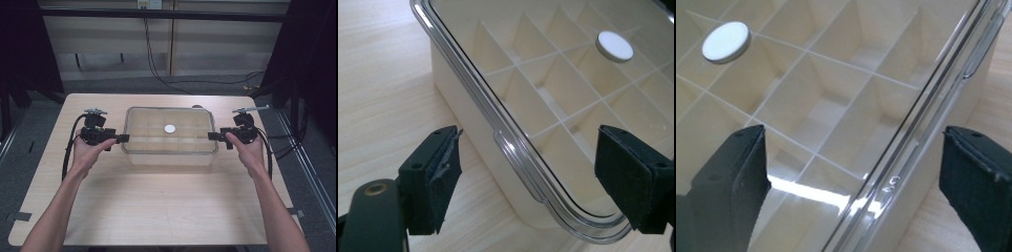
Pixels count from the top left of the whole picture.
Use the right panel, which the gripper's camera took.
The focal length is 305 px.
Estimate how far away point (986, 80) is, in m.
0.212
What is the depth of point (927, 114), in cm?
13.3
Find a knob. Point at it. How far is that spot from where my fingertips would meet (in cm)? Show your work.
Where the fingertips would meet: pixel (850, 150), depth ≈ 11.2 cm
Knob: pixel (725, 42), depth ≈ 20.1 cm
Ahead = object depth - fingertip depth = 20.1 - 11.2 = 8.9 cm
Right of the fingertips ≈ -7.6 cm
Down from the fingertips ≈ -6.5 cm
Straight-line distance = √(ahead² + right² + down²) = √(8.9² + (-7.6)² + (-6.5)²) = 13.4 cm
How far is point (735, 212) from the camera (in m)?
0.073
